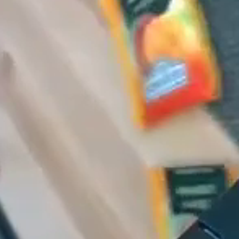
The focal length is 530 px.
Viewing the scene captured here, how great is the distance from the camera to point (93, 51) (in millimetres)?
314

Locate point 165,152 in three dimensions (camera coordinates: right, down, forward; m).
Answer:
(0.023, 0.016, 0.272)

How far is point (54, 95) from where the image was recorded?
1.155 feet

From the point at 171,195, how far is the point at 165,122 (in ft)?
0.119

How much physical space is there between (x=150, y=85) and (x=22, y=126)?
0.142 m

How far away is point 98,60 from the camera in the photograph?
0.311 meters

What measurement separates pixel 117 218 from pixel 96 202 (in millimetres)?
20

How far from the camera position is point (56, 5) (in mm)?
342

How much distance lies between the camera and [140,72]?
27.7 centimetres

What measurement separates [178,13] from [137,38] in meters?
0.033

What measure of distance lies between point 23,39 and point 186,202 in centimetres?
17.6

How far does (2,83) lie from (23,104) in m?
0.031

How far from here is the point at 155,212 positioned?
0.277 metres

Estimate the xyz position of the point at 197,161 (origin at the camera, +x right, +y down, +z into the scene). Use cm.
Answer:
(3.7, 2.0, 25.3)

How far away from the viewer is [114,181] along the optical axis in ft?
1.014

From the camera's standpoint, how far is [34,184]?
0.380 meters

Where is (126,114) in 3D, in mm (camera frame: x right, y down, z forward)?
(5, -3, 294)

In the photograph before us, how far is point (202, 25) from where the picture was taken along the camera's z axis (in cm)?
24.2
